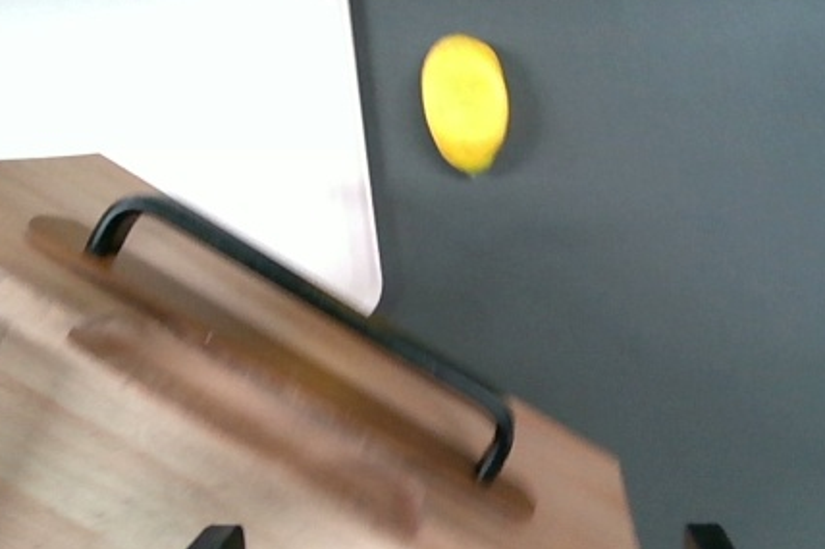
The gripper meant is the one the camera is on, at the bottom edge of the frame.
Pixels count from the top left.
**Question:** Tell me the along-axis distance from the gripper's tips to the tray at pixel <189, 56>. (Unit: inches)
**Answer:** around 14in

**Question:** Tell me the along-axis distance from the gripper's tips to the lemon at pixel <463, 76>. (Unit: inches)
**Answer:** around 13in

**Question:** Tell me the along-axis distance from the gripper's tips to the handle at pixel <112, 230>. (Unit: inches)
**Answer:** around 2in

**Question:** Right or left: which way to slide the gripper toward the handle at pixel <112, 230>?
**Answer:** left

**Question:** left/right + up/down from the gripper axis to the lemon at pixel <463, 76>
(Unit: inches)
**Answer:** 1in to the left, then 6in up

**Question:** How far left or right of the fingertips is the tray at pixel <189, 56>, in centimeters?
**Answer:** 20cm to the left

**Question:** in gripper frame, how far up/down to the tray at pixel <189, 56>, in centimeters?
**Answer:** 16cm up

